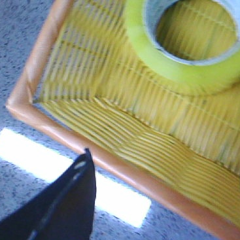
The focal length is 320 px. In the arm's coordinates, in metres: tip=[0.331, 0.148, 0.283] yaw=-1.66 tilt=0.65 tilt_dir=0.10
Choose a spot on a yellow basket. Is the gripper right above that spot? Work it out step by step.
Yellow basket: pixel (116, 133)
Going straight down, the gripper lands at: (188, 176)
Offset right in the picture ≈ -0.054 m
Offset up in the picture ≈ 0.032 m
Picture right, in the arm's axes = (cos(yaw), sin(yaw)) = (cos(-1.66), sin(-1.66)) = (-0.089, -0.996)
Picture up, in the arm's axes = (-sin(yaw), cos(yaw)) = (0.996, -0.089)
Move = offset right × picture right + offset up × picture up = -0.054 × (-0.089, -0.996) + 0.032 × (0.996, -0.089) = (0.037, 0.051) m
New position = tip + move = (0.331, 0.148) + (0.037, 0.051) = (0.368, 0.199) m
Length of the move = √(0.037² + 0.051²) = 0.063 m
Lined up (within 0.02 m)? 0.063 ≥ 0.02, so no
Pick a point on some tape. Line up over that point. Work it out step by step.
Tape: pixel (199, 18)
Going straight down, the gripper lands at: (188, 176)
Offset right in the picture ≈ 0.014 m
Offset up in the picture ≈ 0.142 m
Picture right, in the arm's axes = (cos(yaw), sin(yaw)) = (cos(-1.66), sin(-1.66)) = (-0.089, -0.996)
Picture up, in the arm's axes = (-sin(yaw), cos(yaw)) = (0.996, -0.089)
Move = offset right × picture right + offset up × picture up = 0.014 × (-0.089, -0.996) + 0.142 × (0.996, -0.089) = (0.140, -0.027) m
New position = tip + move = (0.331, 0.148) + (0.140, -0.027) = (0.471, 0.121) m
Length of the move = √(0.140² + (-0.027)²) = 0.143 m
Lined up to begin with (within 0.02 m)? 0.143 ≥ 0.02, so no
